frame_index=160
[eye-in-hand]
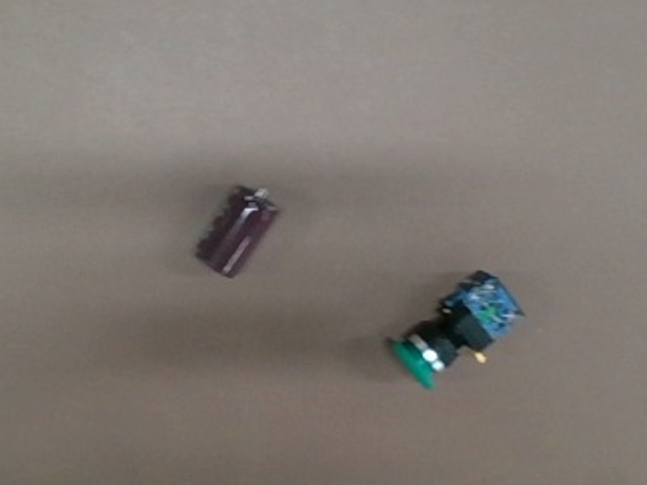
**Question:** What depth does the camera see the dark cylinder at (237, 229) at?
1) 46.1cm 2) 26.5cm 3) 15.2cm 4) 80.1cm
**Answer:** 1)

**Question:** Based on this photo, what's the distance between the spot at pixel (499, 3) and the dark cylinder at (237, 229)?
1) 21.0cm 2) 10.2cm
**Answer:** 1)

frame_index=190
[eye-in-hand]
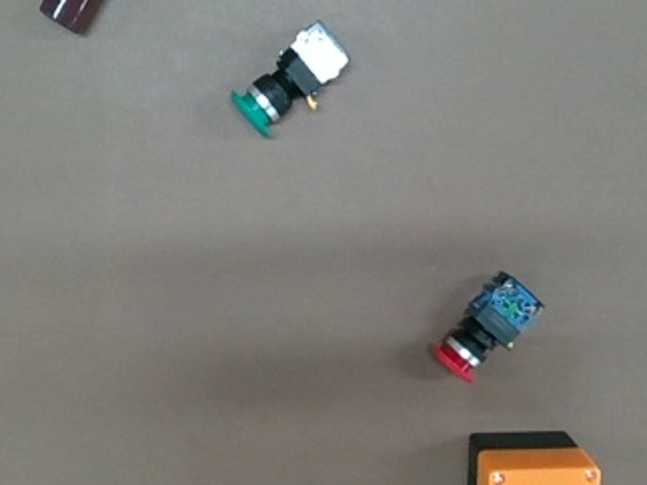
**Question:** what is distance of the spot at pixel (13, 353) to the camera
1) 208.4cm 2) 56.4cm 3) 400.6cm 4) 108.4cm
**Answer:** 2)

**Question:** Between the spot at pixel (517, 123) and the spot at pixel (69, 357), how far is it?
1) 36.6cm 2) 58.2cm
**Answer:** 1)

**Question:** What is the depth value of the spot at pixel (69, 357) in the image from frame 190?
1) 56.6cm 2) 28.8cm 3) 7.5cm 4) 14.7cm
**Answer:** 1)

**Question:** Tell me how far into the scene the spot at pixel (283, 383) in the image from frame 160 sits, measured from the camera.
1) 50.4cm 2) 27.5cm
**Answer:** 1)

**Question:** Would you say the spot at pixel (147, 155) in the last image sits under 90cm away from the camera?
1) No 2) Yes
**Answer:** 2)

